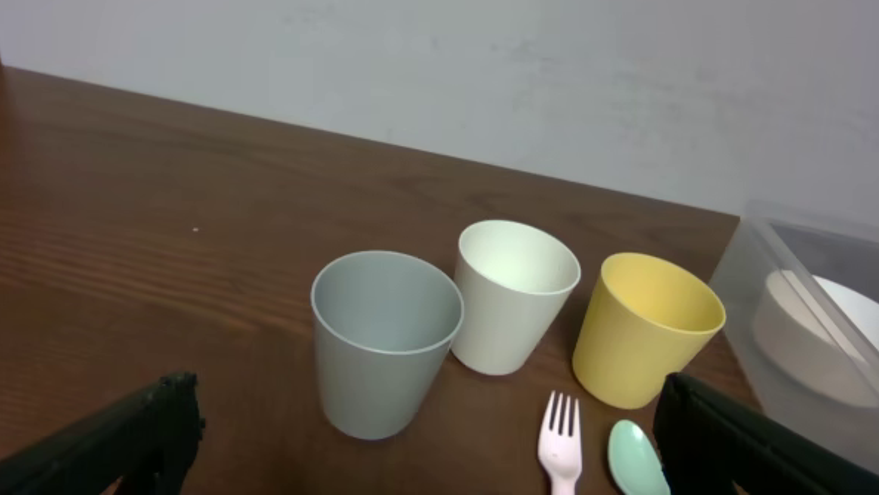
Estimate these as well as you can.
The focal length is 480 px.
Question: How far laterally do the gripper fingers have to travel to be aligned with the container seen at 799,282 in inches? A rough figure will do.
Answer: Right by 10in

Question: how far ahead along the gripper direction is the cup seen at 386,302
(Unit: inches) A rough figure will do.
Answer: 7in

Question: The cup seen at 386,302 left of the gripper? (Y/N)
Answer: Y

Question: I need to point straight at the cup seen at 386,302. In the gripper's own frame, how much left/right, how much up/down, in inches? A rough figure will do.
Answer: Left by 1in, down by 4in

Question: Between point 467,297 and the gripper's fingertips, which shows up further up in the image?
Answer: Point 467,297

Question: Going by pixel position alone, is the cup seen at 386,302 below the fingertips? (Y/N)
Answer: N

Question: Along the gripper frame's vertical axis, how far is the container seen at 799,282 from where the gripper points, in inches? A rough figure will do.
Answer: Down by 4in

